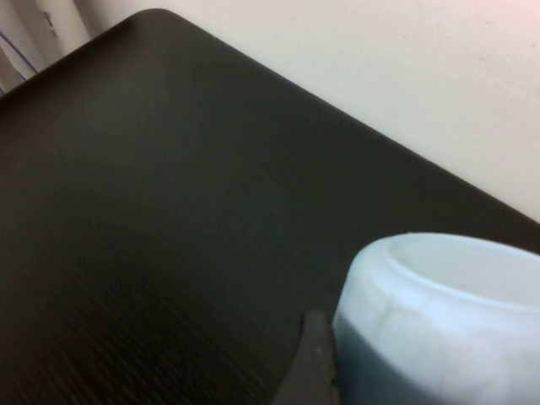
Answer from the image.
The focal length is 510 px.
Tell me if the spot at (83, 229) is beyond 60 centimeters from the camera. True or false?
Answer:
false
Give me the range from the camera to the spot at (407, 225). In cm, please. No need to be exact. Reply in plain English.
Answer:
I'd say 36 centimeters.
What's the camera depth reading for the spot at (245, 369) (cm)? No need to be exact. Reply in plain English.
Answer:
Its depth is about 31 centimeters.
Depth to the spot at (182, 357), please. In cm, please. No need to be exact. Reply in plain English.
Answer:
About 32 centimeters.
